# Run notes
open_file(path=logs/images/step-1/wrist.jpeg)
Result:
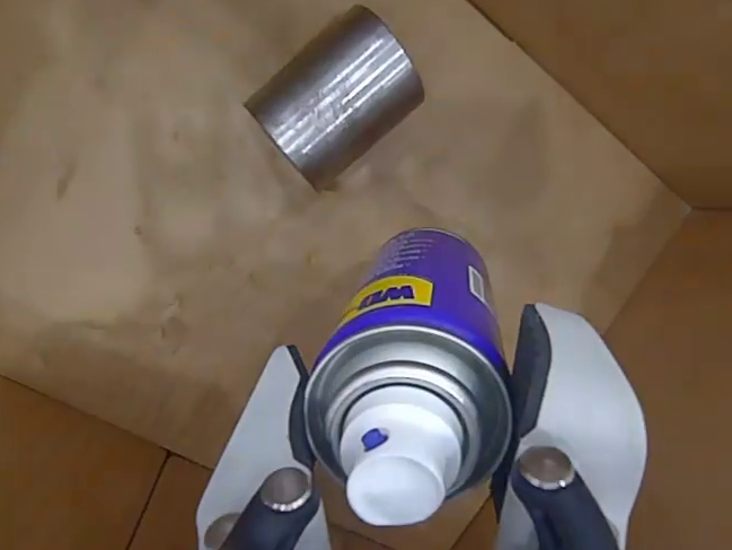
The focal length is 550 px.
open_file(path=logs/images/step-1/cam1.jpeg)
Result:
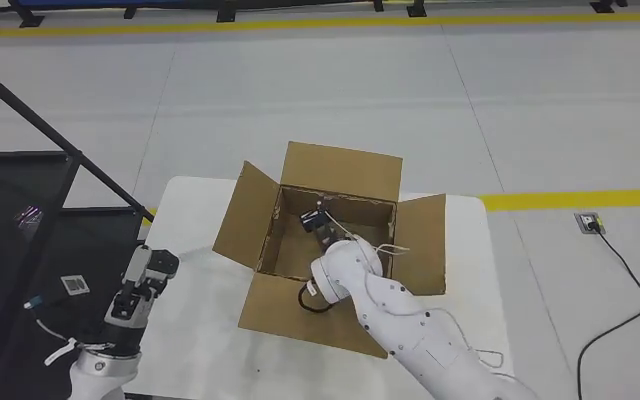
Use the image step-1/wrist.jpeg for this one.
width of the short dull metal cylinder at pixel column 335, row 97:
5.5 cm
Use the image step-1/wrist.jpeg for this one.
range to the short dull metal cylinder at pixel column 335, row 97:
18.3 cm
